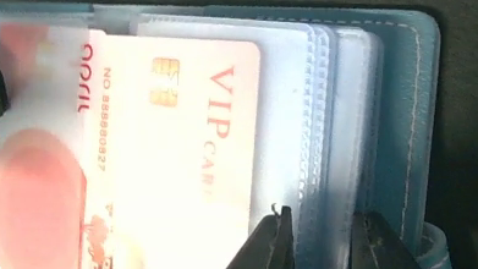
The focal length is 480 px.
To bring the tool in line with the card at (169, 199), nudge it left.
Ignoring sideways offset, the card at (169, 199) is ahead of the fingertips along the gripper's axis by 15 millimetres.
